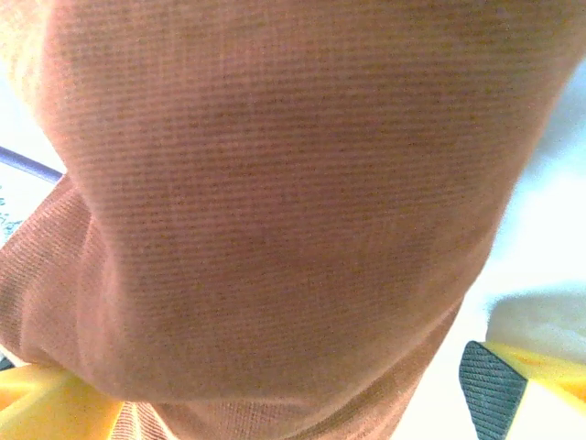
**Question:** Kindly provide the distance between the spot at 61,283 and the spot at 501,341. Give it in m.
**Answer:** Approx. 0.106 metres.

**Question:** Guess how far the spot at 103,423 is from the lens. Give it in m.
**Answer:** Approx. 0.084 metres.

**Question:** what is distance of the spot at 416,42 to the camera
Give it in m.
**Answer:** Approx. 0.051 metres.

